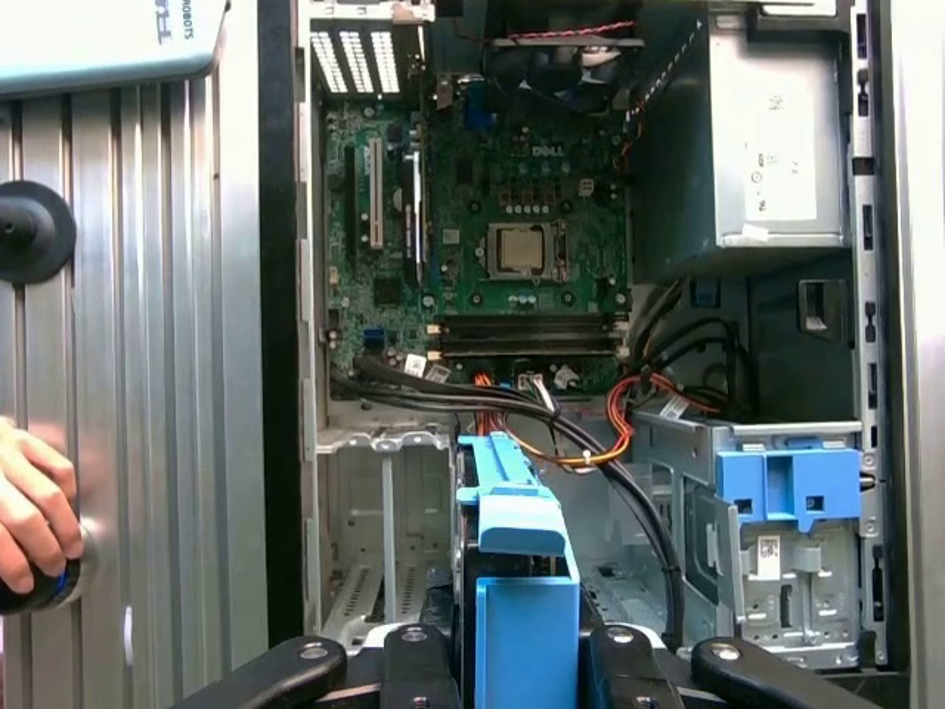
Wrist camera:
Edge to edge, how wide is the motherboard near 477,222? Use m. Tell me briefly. I'd put it at 0.243 m.
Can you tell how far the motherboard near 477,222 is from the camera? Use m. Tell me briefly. The camera is 0.471 m from the motherboard near 477,222.
